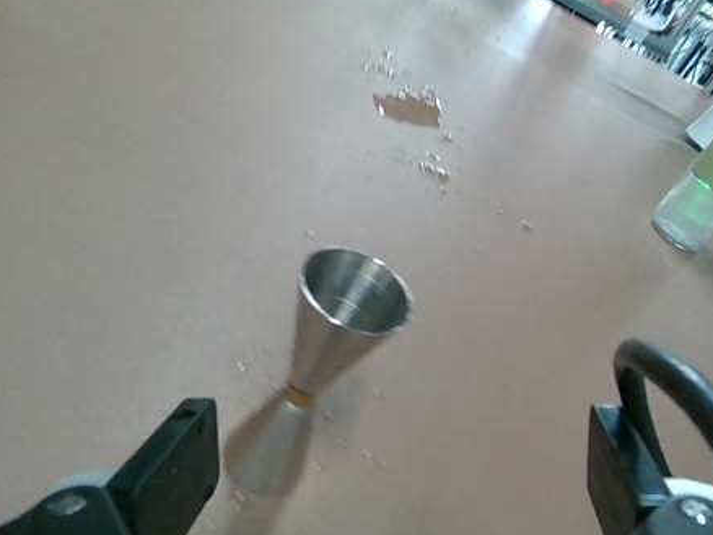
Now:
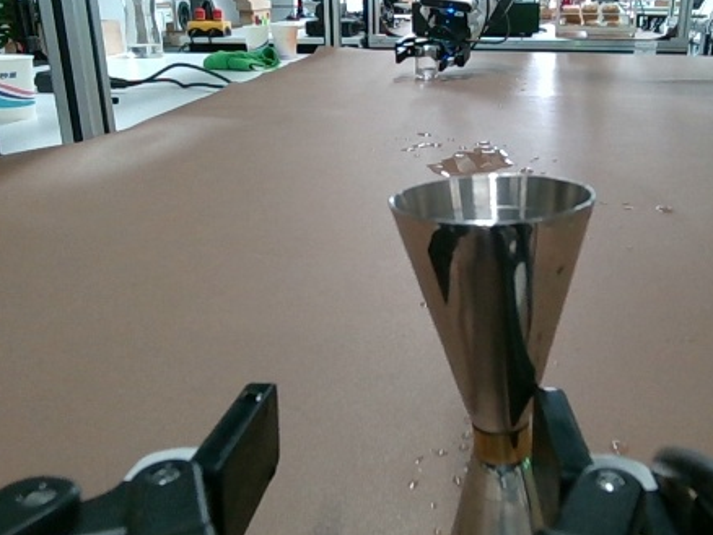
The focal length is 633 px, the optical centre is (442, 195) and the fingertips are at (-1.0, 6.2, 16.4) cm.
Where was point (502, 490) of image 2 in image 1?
[290, 413]
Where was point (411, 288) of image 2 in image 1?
[305, 215]
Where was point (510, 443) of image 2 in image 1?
[305, 397]
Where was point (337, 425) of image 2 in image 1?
[210, 304]
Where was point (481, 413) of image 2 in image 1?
[294, 378]
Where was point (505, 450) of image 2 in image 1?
[300, 400]
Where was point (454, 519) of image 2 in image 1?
[257, 404]
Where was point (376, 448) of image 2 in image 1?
[230, 330]
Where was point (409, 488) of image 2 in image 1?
[236, 365]
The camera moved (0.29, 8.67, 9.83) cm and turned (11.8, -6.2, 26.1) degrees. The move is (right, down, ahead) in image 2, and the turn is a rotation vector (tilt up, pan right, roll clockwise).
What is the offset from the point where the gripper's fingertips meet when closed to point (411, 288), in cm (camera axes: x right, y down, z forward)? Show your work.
Same point in image 1: (305, 215)
Lens distortion: small
With the camera's turn undone = (305, 215) rotated by (-11.8, 6.2, -26.1) degrees = (422, 387)
Shift in y = 387 - 288 = 99 px
Pixels from centre = 387 - 195 = 192 px
Depth = (focal length × move down - pixels from centre × move ahead) / shift = (633 × 8.67 - 192 × 9.83) / 99 = (5488.11 - 1887.36) / 99 = 3600.75 / 99 = 36.4 cm
Right of the camera = (x - centre x) × depth / focal length = (411 - 442) × 36.4 / 633 = -1.8 cm
Down from the camera = (y - centre y) × depth / focal length = (288 - 195) × 36.4 / 633 = 5.3 cm
Offset = (right, down, depth) - fingertips = (-1.8, 5.3, 36.4) - (-1.0, 6.2, 16.4) = (-0.8, -0.9, 20.0) cm
Between the fingers? no
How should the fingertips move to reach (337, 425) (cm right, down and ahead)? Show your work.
Same point in image 1: (210, 304)
Lens distortion: small
With the camera's turn undone = (210, 304) rotated by (-11.8, 6.2, -26.1) degrees = (373, 518)
Shift in y = 518 - 425 = 93 px
Pixels from centre = 518 - 195 = 323 px
Depth = (focal length × move down - pixels from centre × move ahead) / shift = (633 × 8.67 - 323 × 9.83) / 93 = (5488.11 - 3175.09) / 93 = 2313.02 / 93 = 24.9 cm
Right of the camera = (x - centre x) × depth / focal length = (337 - 442) × 24.9 / 633 = -4.1 cm
Down from the camera = (y - centre y) × depth / focal length = (425 - 195) × 24.9 / 633 = 9.0 cm
Offset = (right, down, depth) - fingertips = (-4.1, 9.0, 24.9) - (-1.0, 6.2, 16.4) = (-3.1, 2.8, 8.5) cm
Between the fingers? no
